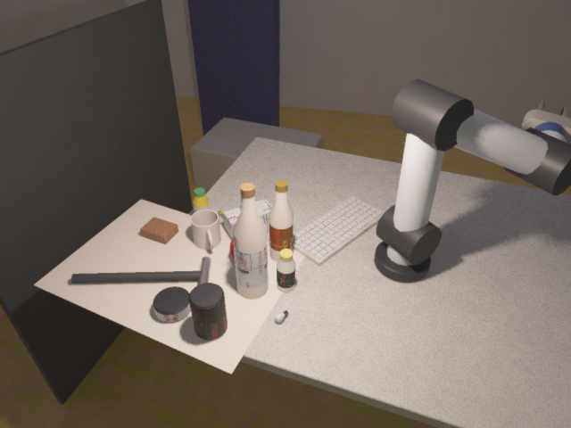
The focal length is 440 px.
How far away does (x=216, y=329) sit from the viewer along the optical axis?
933 mm

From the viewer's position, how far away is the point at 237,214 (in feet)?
3.90

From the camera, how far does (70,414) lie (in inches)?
57.72

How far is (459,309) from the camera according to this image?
1028mm

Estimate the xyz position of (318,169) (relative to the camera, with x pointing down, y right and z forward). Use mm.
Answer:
(-153, 116, 1511)

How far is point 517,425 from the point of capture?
812 mm

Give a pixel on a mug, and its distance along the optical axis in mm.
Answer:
(207, 233), 1133 mm

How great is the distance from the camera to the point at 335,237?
1.20 m

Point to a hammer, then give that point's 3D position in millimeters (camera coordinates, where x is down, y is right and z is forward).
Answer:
[147, 275], at (152, -339, 1071)

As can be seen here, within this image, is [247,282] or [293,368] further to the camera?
[247,282]

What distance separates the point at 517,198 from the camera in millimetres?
1388

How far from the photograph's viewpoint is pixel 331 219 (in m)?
1.26

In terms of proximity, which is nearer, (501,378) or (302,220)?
(501,378)

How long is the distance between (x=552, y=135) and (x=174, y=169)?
137.9 centimetres

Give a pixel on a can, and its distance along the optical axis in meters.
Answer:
(208,310), 0.889 meters

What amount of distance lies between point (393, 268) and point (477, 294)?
211 millimetres

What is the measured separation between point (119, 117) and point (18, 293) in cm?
62.0

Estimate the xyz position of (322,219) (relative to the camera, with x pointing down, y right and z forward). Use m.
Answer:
(0.017, 0.107, 1.265)

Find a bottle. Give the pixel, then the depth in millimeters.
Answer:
(250, 247), 942 millimeters

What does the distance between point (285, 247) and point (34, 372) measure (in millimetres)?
1142

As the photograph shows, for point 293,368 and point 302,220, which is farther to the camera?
point 302,220
